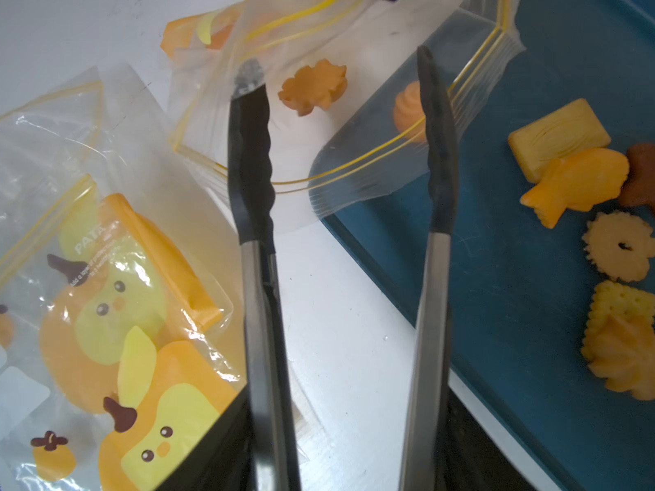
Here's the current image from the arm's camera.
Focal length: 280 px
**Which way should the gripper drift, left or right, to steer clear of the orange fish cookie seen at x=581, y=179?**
Left.

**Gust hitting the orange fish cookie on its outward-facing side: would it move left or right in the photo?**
Left.

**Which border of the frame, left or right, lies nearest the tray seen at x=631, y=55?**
Right.

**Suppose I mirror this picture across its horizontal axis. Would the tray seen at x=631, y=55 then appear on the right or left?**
Right.

